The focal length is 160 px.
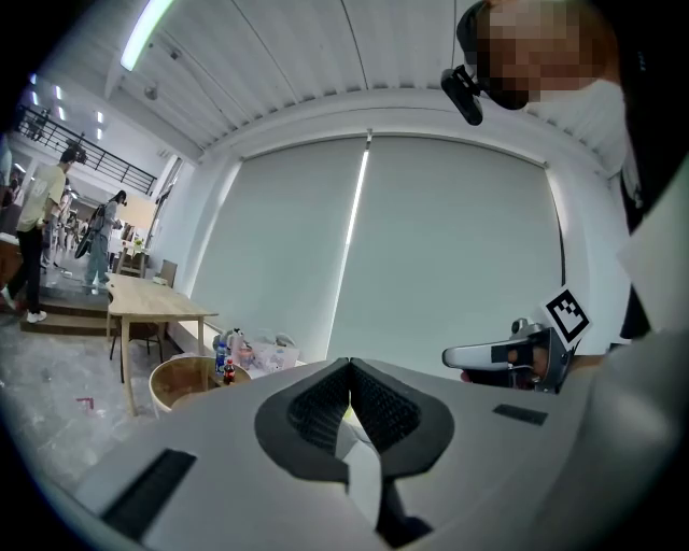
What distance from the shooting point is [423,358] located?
0.891 m

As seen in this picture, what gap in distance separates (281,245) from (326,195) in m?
0.559

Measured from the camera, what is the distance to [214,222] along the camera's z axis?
5.294ft

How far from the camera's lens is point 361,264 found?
1.083 metres

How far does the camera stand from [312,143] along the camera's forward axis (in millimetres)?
1407

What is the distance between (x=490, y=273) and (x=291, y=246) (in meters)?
1.441

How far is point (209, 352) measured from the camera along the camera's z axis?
106.9cm

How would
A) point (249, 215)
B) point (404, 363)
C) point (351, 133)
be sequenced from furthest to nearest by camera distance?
1. point (249, 215)
2. point (351, 133)
3. point (404, 363)

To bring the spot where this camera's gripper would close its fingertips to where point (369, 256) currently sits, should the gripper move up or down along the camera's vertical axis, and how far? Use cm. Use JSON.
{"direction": "up", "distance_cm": 19.3}

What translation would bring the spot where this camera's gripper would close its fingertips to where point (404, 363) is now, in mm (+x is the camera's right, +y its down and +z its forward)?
(338, 477, 806)

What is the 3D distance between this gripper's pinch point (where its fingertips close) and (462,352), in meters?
0.136

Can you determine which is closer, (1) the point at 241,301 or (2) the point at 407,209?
(2) the point at 407,209

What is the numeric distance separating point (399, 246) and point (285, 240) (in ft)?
2.929

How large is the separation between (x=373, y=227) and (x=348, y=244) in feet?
0.691

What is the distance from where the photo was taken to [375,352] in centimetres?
96.8

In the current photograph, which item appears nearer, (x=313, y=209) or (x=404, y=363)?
(x=404, y=363)

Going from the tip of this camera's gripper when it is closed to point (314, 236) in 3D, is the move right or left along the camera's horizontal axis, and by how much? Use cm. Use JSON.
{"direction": "left", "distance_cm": 26.2}

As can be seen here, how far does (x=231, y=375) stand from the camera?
71.5 cm

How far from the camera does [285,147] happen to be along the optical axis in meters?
1.489

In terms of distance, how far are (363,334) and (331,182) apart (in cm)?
121.9

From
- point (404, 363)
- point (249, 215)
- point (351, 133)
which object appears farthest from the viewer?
point (249, 215)

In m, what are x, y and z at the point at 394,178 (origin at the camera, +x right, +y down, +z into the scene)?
(0.357, -0.767, 1.121)

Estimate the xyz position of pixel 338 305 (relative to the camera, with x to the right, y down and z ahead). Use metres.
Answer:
(-0.063, 0.183, 1.074)

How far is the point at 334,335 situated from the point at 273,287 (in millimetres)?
618

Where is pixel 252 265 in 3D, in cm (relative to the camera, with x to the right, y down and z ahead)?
(-85.3, -11.1, 133.7)

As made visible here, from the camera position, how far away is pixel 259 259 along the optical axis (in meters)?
1.323

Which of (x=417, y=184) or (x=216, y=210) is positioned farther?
(x=216, y=210)
